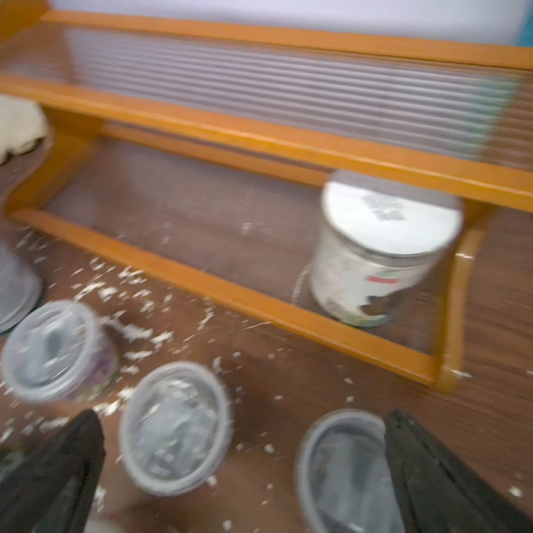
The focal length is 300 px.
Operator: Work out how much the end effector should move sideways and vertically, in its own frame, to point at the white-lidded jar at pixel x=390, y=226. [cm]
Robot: Move 9.1 cm right and 2.3 cm up.
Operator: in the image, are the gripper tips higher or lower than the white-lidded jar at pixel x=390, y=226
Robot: In the image, the gripper tips appear lower than the white-lidded jar at pixel x=390, y=226.
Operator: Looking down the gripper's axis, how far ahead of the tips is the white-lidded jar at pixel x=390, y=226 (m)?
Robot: The white-lidded jar at pixel x=390, y=226: 0.110 m.
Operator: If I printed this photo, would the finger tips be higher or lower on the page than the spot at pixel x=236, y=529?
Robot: The finger tips are higher in the photo.
